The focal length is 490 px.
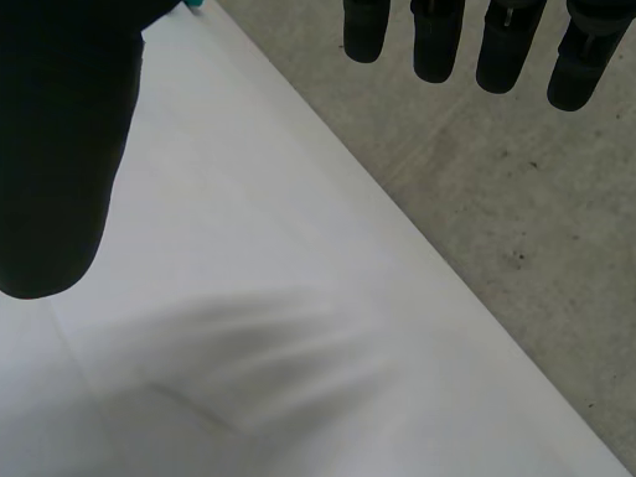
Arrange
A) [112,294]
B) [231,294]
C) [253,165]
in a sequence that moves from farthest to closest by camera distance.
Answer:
[253,165]
[231,294]
[112,294]

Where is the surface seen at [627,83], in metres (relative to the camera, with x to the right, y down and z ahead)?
(0.360, -0.180, 0.550)

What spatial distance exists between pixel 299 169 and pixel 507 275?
30.8cm

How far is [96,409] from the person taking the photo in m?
0.173

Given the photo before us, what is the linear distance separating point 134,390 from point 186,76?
0.372 m

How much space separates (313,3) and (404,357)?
0.647 metres

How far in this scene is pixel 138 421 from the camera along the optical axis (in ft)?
0.587

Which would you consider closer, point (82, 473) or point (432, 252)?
point (82, 473)

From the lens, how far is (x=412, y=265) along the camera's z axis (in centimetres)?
53.0

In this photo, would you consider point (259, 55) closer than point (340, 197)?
No

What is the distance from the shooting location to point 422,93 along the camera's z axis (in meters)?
0.690

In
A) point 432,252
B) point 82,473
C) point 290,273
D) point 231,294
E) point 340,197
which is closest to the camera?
point 82,473

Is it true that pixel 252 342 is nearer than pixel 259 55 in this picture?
Yes

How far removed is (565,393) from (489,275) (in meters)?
0.170

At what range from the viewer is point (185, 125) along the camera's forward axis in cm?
39.7

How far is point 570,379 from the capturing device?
57.0 cm

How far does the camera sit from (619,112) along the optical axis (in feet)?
1.819

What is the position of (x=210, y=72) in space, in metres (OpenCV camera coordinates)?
(-0.116, -0.180, 0.543)

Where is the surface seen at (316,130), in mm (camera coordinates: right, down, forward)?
(-1, -152, 699)

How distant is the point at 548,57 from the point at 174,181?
507mm

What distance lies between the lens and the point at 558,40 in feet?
1.946

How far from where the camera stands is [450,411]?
33.8cm

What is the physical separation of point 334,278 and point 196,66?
30.0cm
